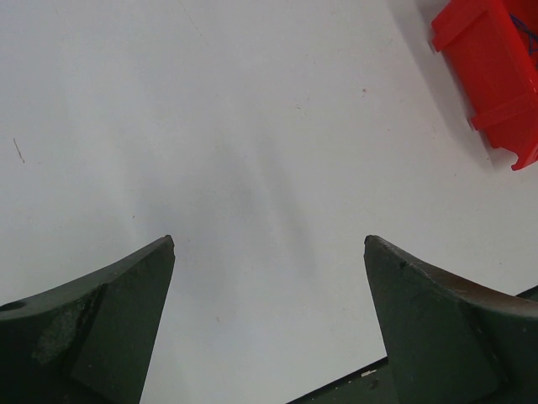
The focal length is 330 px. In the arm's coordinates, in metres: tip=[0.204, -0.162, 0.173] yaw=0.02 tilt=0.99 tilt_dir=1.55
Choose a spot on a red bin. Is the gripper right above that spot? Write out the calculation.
Red bin: at (486, 38)
Spot straight below the gripper: (259, 241)
Offset right in the image ≈ 0.195 m
Offset up in the image ≈ 0.173 m
Image right, in the arm's axes = (cos(yaw), sin(yaw)) = (cos(0.02), sin(0.02)) = (1.000, 0.020)
Image up, in the arm's axes = (-sin(yaw), cos(yaw)) = (-0.020, 1.000)
Move = offset right * image right + offset up * image up = 0.195 * (1.000, 0.020) + 0.173 * (-0.020, 1.000) = (0.192, 0.177) m
Goal = tip + move = (0.204, -0.162) + (0.192, 0.177) = (0.396, 0.015) m
Distance to move = sqrt(0.192^2 + 0.177^2) = 0.261 m
Lined up (within 0.02 m)? 0.261 >= 0.02, so no
